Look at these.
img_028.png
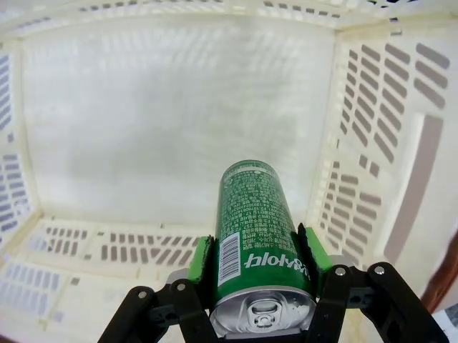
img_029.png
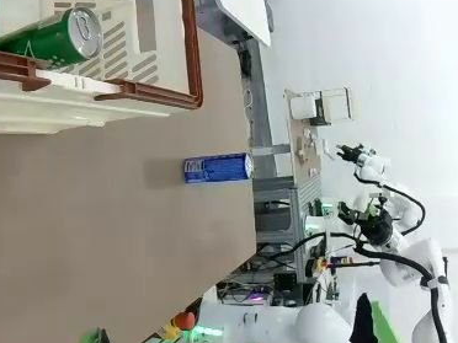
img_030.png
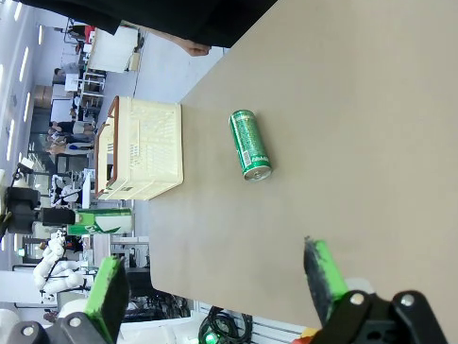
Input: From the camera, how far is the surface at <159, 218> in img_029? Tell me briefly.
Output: About 76.8 centimeters.
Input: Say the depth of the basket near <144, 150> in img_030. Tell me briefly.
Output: It's about 85.9 centimeters away.
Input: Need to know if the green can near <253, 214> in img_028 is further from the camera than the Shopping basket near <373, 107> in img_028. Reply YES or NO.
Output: NO
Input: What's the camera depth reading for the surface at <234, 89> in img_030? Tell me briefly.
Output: That's 74.1 centimeters.
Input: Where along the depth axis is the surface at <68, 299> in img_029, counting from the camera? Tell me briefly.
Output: Somewhere near 52.5 centimeters.
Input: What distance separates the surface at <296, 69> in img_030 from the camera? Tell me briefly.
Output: The depth is 57.1 centimeters.
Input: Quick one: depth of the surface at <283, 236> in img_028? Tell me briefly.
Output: 12.3 centimeters from the camera.
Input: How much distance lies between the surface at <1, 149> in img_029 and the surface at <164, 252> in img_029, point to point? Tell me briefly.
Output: About 39.6 centimeters, straight-line.
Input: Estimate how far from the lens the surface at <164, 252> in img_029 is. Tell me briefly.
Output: 77.7 centimeters from the camera.
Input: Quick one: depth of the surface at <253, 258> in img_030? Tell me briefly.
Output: Close to 65.8 centimeters.
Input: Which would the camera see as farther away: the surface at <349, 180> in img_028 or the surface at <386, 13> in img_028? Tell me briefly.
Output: It's the surface at <349, 180> in img_028.
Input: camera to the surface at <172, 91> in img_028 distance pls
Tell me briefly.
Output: About 24.0 centimeters.
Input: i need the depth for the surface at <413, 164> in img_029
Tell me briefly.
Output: Around 421.1 centimeters.
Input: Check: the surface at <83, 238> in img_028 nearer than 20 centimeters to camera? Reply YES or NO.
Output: NO
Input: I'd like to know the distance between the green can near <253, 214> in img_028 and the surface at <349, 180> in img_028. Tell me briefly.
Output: That's roughly 12.8 centimeters.
